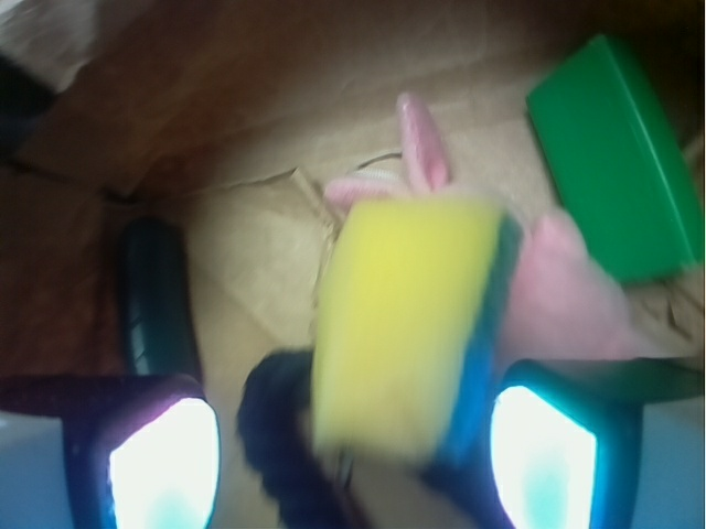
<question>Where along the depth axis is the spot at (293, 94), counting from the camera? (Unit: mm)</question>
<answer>It's 135 millimetres away.</answer>
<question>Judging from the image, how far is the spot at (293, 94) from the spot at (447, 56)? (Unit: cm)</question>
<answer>5.6 centimetres</answer>
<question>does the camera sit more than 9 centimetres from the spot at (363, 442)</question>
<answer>no</answer>
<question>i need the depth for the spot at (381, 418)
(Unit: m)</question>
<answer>Roughly 0.064 metres.</answer>
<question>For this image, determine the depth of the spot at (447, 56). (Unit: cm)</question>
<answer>It's roughly 11.9 centimetres from the lens.</answer>
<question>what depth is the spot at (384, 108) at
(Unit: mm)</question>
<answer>Estimated at 131 millimetres.</answer>
